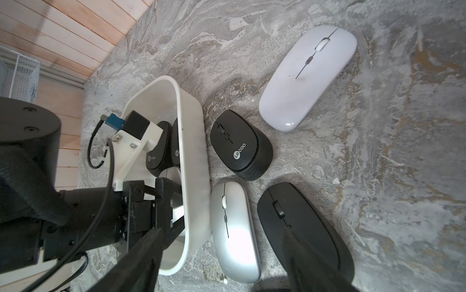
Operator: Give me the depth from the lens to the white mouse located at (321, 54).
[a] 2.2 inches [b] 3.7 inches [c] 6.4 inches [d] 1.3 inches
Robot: [c] 6.4 inches
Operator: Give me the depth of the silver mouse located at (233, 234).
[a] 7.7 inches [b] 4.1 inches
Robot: [a] 7.7 inches
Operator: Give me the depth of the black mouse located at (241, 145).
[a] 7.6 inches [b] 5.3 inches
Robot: [a] 7.6 inches
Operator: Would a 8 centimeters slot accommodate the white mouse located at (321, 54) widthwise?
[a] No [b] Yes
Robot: [b] Yes
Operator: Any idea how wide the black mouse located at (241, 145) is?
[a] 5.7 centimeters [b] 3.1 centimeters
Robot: [a] 5.7 centimeters
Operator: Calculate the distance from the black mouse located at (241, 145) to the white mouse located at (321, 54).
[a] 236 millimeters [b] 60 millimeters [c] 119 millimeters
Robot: [c] 119 millimeters
